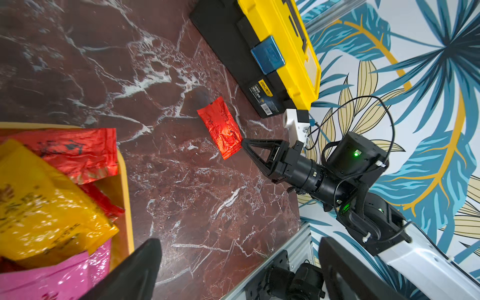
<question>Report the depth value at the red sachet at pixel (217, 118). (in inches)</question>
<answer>12.4 inches</answer>
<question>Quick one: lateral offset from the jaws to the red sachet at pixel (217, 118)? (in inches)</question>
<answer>Left 1.6 inches</answer>
